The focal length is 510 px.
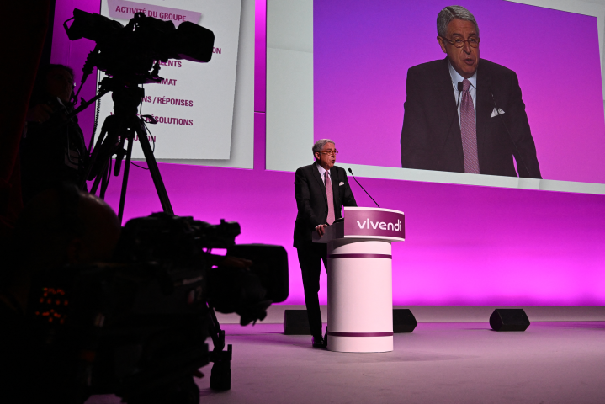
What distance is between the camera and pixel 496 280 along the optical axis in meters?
5.80

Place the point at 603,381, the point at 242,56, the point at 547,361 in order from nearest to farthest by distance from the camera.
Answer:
1. the point at 603,381
2. the point at 547,361
3. the point at 242,56

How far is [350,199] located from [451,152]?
2.10 meters

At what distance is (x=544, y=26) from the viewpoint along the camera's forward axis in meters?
5.78

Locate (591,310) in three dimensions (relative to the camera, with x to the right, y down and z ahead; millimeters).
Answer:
(3402, 1275, 6004)

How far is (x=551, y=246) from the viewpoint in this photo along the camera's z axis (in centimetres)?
601

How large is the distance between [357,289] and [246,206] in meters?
2.33

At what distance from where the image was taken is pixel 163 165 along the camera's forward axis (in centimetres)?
473

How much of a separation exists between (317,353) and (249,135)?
226 centimetres

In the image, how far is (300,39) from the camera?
15.5ft

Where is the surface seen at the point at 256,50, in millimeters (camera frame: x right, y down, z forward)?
(-445, -1461, 4898)

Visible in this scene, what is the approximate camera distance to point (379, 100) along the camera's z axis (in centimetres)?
512

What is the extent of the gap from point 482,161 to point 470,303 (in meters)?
1.60

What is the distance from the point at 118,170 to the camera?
68.6 inches

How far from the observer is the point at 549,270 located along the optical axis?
6.00 metres

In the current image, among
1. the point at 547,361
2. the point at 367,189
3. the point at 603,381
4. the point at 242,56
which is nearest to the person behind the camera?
the point at 603,381

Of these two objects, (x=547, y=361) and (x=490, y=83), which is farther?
(x=490, y=83)

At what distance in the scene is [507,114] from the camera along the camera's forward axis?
552 centimetres

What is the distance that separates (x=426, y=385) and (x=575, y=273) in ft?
16.8

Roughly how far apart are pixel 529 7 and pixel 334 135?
9.37 ft

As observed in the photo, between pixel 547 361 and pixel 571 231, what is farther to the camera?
pixel 571 231

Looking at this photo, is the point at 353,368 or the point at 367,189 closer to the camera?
the point at 353,368

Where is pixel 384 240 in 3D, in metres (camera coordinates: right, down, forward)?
(0.48, 0.23, 3.01)
